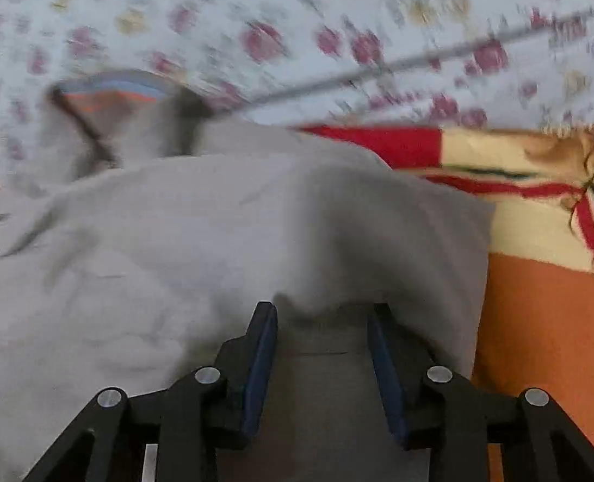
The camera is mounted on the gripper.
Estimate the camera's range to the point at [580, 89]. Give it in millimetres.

157 mm

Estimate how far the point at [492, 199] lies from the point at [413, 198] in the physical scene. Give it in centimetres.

7.7 cm

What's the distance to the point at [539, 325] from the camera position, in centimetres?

11.9 cm

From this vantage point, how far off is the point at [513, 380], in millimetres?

107 mm

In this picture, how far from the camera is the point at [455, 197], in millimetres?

134 mm

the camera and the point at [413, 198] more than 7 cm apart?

Yes

